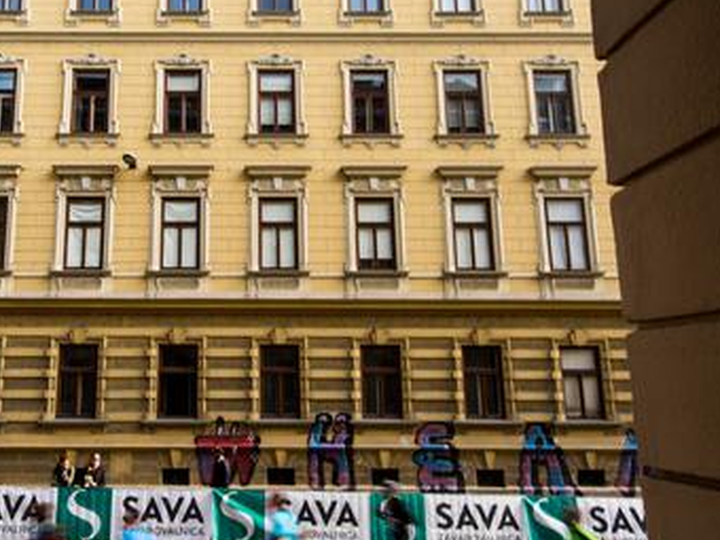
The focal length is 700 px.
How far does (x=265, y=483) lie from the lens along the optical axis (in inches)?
674

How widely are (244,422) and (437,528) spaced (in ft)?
17.2

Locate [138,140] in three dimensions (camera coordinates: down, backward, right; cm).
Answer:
(-353, -1845, -606)

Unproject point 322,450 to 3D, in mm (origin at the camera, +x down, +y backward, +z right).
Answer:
(4413, -17444, -980)

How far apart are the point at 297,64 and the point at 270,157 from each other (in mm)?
2929

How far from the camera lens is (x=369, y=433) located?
1778cm

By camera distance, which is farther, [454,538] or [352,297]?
[352,297]

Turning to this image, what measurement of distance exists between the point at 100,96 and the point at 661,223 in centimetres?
1865

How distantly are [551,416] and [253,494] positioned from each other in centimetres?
805

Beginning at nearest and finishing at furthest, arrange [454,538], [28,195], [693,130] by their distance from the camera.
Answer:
[693,130], [454,538], [28,195]

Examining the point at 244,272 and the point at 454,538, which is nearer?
the point at 454,538

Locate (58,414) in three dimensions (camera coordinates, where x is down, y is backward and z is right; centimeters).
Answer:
(361, -1686, -758)

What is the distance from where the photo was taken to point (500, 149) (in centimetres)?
1988

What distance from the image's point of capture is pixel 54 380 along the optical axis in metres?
16.9

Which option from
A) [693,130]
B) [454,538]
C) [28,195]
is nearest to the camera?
[693,130]

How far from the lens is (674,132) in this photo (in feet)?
8.67

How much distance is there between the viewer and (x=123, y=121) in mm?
18467

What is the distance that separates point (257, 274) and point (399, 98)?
6.43 meters

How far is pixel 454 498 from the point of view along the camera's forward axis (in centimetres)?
1525

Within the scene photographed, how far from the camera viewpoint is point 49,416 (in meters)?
16.7

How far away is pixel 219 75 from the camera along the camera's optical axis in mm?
19236

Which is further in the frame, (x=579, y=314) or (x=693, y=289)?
(x=579, y=314)

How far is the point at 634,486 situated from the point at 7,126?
61.1 feet
